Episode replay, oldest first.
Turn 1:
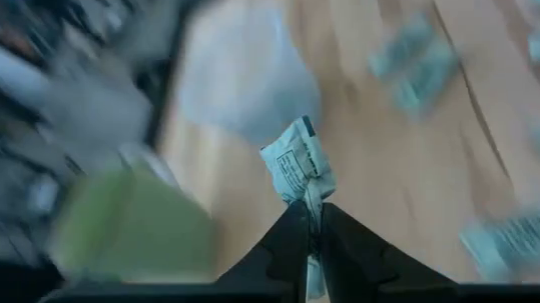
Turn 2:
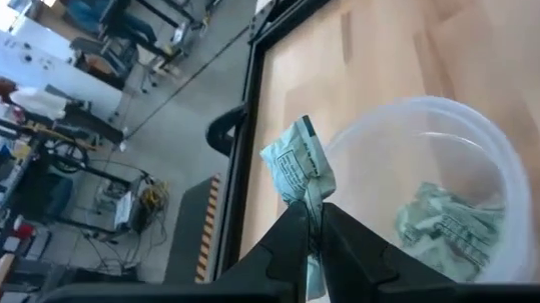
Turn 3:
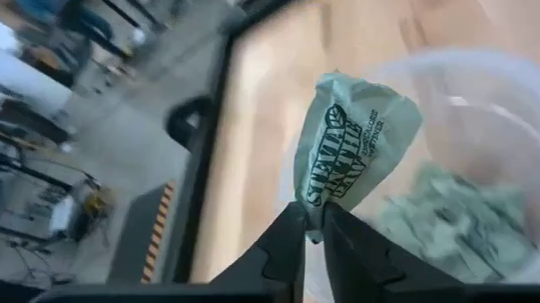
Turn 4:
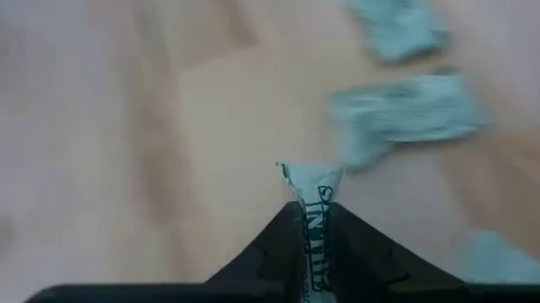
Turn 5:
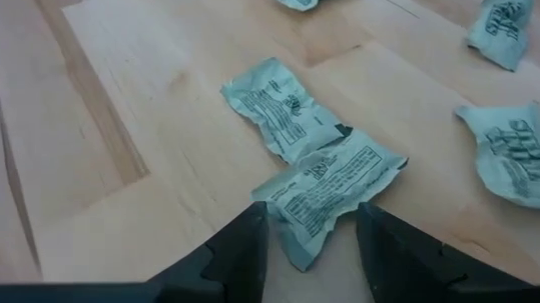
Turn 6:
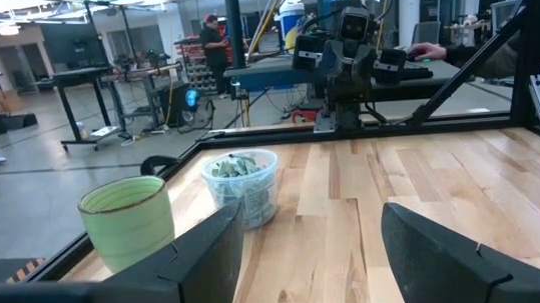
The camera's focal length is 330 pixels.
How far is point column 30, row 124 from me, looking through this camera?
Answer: approximately 164.1 inches
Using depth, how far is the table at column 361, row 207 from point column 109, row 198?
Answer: approximately 10.4 inches
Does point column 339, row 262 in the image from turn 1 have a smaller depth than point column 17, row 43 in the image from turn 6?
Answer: yes
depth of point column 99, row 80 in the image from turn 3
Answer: approximately 169.1 inches
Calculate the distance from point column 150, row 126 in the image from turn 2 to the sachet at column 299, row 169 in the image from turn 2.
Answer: approximately 164.4 inches
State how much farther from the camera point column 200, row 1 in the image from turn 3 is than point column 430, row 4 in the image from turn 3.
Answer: approximately 132.8 inches
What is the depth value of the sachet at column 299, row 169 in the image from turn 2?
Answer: approximately 4.2 inches
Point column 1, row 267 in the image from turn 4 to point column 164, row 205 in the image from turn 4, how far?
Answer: approximately 2.7 inches
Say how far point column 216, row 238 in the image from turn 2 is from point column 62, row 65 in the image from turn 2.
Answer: approximately 188.5 inches
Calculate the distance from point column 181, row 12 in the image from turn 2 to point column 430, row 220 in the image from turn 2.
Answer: approximately 166.5 inches
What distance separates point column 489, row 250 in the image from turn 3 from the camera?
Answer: approximately 5.4 inches
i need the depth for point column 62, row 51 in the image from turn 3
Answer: approximately 157.4 inches
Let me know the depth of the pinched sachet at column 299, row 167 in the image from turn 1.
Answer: approximately 4.2 inches
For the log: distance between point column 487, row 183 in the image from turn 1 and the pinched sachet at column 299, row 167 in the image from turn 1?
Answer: approximately 5.3 inches
